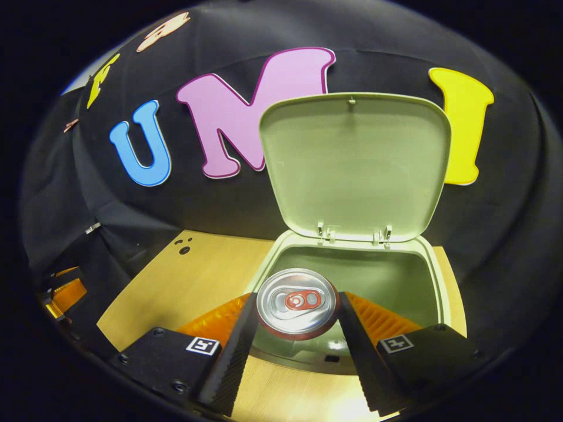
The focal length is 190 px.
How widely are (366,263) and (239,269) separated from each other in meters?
0.420

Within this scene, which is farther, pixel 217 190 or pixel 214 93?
pixel 217 190

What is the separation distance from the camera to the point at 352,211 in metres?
0.208

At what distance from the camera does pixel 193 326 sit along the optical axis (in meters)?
0.082

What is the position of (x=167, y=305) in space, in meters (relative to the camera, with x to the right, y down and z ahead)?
(-0.366, 0.326, 0.438)

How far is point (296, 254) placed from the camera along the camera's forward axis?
0.887 feet

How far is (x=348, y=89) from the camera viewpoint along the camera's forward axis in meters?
0.239

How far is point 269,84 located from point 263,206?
1.130 feet

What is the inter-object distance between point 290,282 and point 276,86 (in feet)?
1.123

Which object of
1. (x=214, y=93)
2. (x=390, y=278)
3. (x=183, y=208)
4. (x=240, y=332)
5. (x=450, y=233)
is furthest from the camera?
(x=183, y=208)

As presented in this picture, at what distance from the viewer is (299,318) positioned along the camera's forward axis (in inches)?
4.09

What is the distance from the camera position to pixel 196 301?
453 mm

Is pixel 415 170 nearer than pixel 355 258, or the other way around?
pixel 415 170

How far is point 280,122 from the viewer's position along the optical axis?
0.166 metres

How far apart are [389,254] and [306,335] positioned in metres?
0.184

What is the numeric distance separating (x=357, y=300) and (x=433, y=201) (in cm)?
14.3

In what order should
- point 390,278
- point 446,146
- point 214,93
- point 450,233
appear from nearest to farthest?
1. point 446,146
2. point 390,278
3. point 214,93
4. point 450,233

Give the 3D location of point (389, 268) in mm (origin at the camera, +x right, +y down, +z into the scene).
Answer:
(164, 99, 243)

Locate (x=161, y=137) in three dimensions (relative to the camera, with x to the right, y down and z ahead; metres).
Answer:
(-0.328, -0.228, 0.397)

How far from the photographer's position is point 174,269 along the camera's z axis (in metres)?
0.596

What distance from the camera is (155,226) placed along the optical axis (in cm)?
78.9

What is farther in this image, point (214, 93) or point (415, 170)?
point (214, 93)

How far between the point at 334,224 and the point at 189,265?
0.592 m
